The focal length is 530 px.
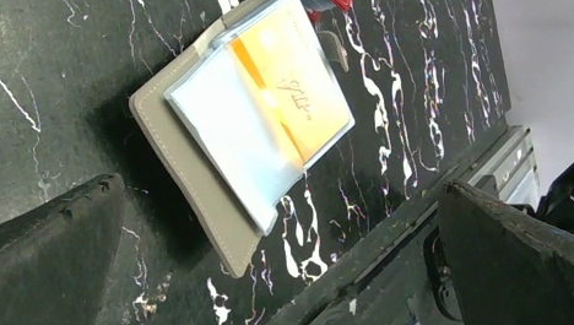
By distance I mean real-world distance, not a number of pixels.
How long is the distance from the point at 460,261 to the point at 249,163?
0.156 metres

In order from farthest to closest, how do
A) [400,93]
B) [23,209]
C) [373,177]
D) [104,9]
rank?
[400,93]
[373,177]
[104,9]
[23,209]

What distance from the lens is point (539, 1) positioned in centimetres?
69.9

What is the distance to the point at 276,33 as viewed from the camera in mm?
294

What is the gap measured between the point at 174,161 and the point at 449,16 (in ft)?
1.461

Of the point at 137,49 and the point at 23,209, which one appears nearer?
the point at 23,209

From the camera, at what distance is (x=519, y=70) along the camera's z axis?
2.454ft

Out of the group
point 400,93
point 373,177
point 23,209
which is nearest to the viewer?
point 23,209

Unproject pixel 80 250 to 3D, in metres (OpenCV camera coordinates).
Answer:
(-0.047, 0.020, 0.122)

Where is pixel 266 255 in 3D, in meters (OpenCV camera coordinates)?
(-0.012, 0.055, 0.321)

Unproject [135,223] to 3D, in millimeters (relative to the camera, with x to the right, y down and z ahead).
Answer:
(-71, 28, 249)

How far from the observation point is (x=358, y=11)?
424 mm

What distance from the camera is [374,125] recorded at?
16.99 inches

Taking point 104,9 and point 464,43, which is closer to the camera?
point 104,9

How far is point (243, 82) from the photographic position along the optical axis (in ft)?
0.879

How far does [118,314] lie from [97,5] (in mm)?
140

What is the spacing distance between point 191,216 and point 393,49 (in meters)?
0.271

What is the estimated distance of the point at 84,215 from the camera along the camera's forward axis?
0.404 feet

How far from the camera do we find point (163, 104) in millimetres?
219

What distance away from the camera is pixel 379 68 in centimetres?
44.5

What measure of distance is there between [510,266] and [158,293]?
0.625 feet

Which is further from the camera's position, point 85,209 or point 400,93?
point 400,93

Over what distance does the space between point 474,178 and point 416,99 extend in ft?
0.517
